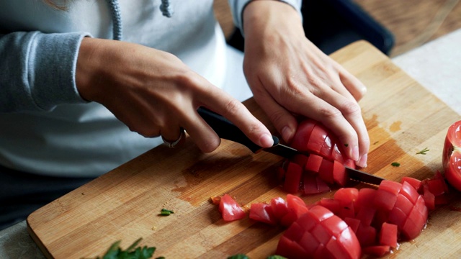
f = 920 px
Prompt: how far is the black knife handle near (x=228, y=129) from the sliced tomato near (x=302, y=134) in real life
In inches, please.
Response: 2.4

